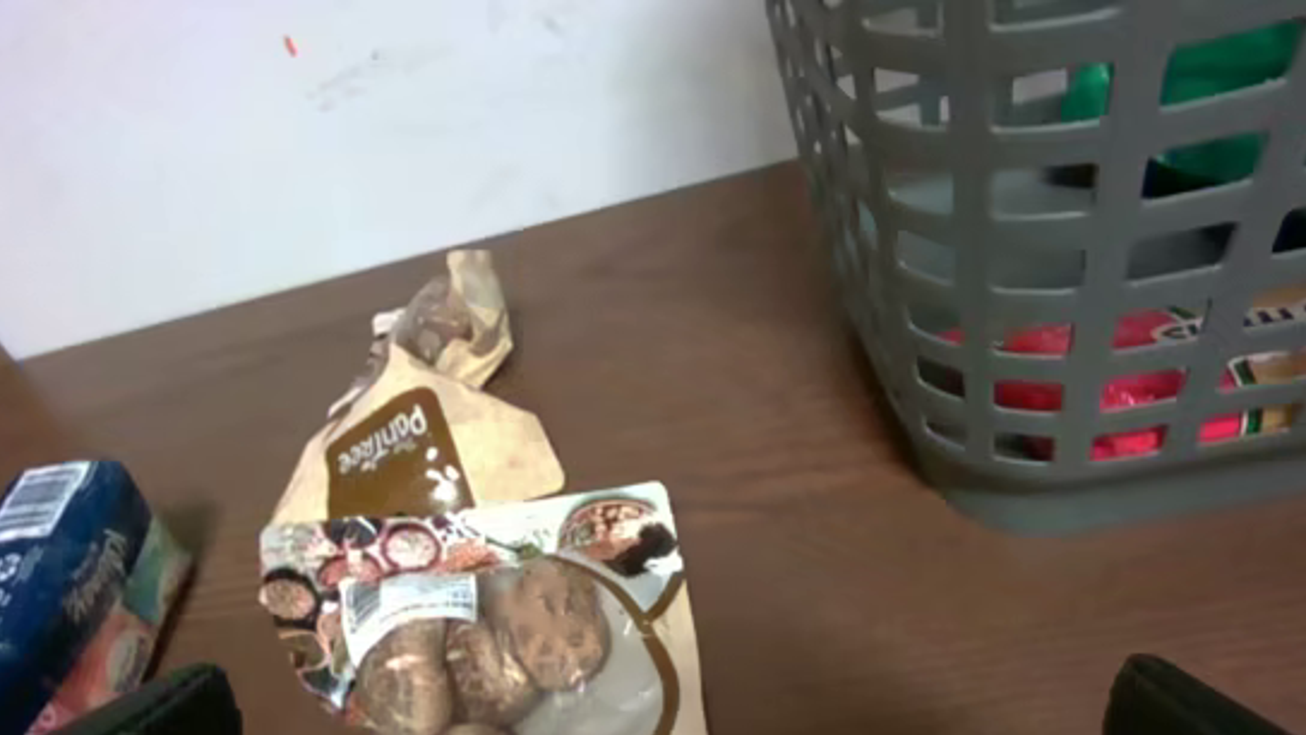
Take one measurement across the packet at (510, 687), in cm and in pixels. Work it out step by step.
Real span ≈ 12.6 cm
Opposite edges: (325, 705), (696, 671)
Span in the image = sqrt((696 - 325)^2 + (705 - 671)^2) = 373 px
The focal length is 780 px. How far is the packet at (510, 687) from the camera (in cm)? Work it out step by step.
Depth = focal length * real span / span in the image = 780 * 12.6 / 373 = 26.3 cm
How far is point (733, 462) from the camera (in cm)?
35.7
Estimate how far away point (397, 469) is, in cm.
35.6
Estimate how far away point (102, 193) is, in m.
0.602
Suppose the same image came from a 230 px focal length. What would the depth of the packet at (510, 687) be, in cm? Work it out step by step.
Depth = focal length * real span / span in the image = 230 * 12.6 / 373 = 7.8 cm
